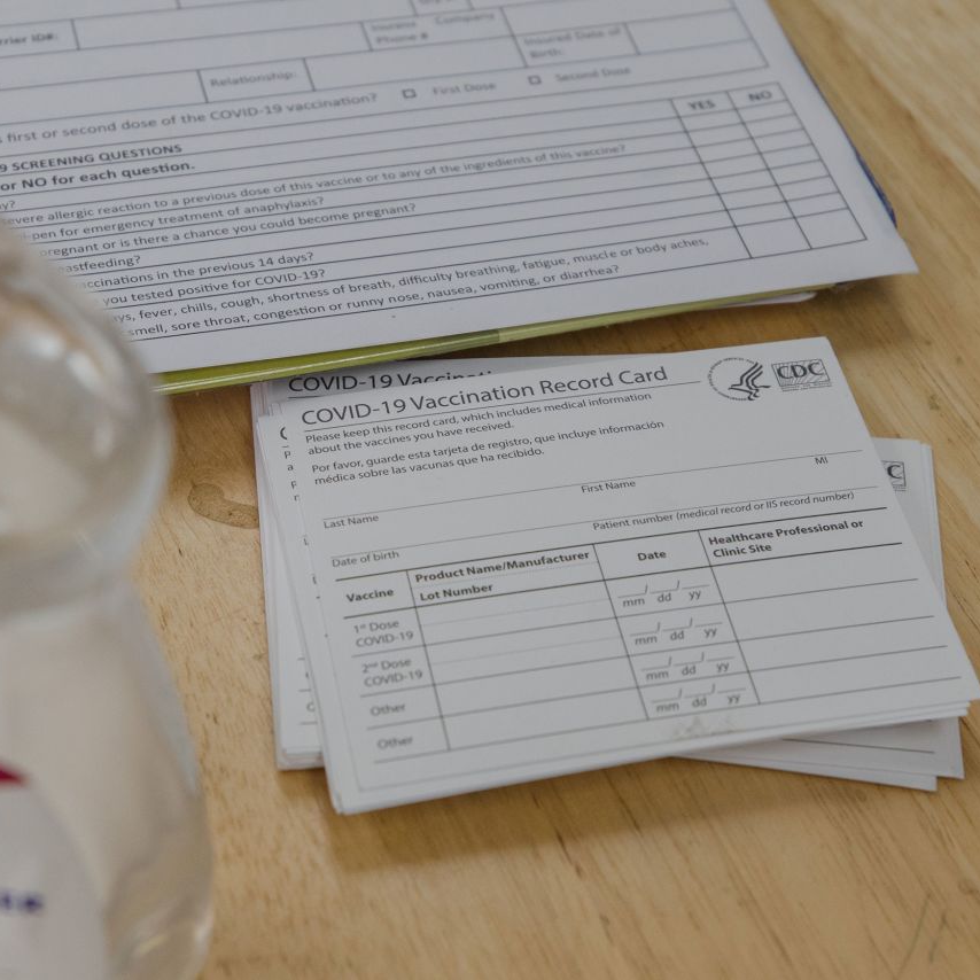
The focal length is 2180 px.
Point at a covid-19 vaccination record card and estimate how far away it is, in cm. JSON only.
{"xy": [599, 569], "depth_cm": 35.4}
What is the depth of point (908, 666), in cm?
34.7
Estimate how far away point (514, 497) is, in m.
0.361
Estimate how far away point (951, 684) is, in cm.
34.5
